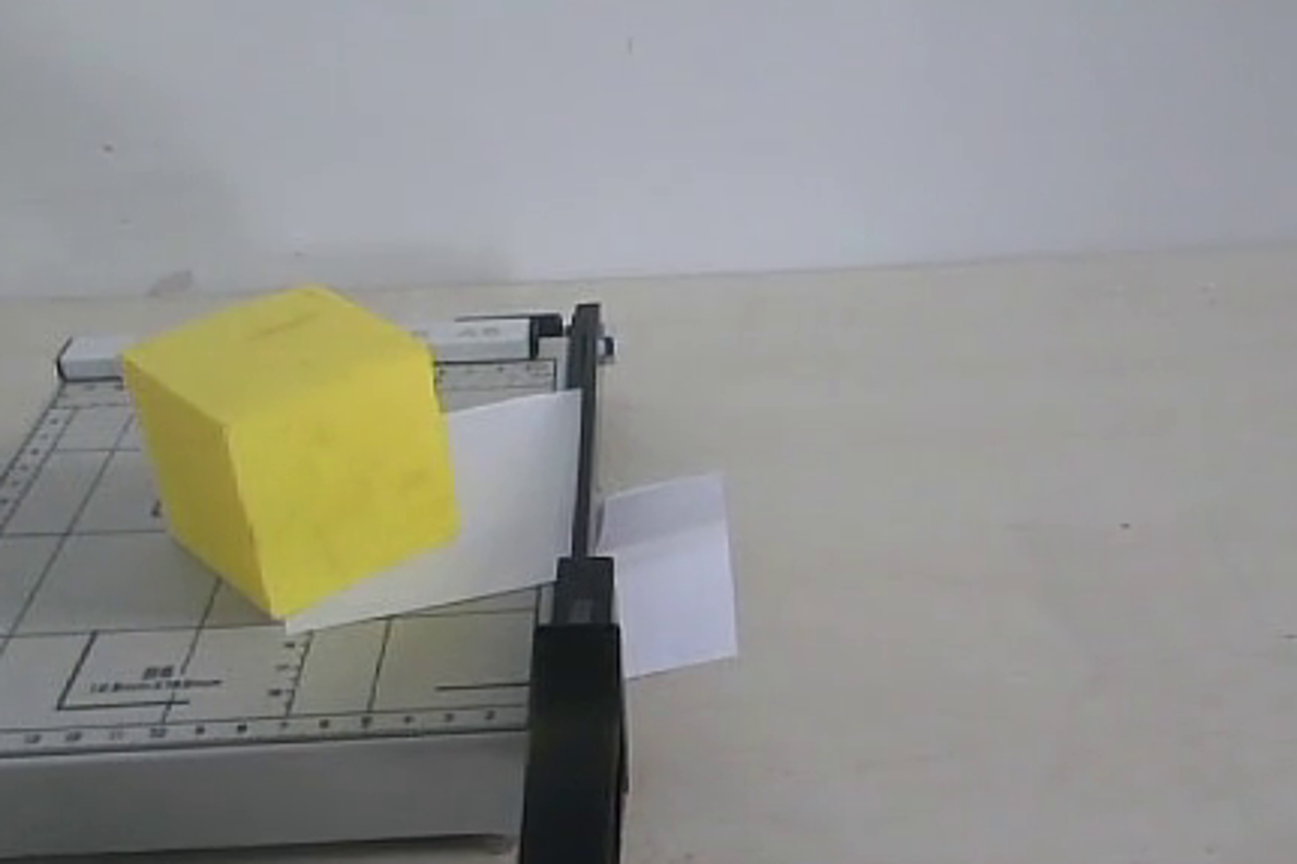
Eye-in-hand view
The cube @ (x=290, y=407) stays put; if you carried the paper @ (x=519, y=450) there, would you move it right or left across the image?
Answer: left
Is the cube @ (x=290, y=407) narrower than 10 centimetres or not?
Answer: yes
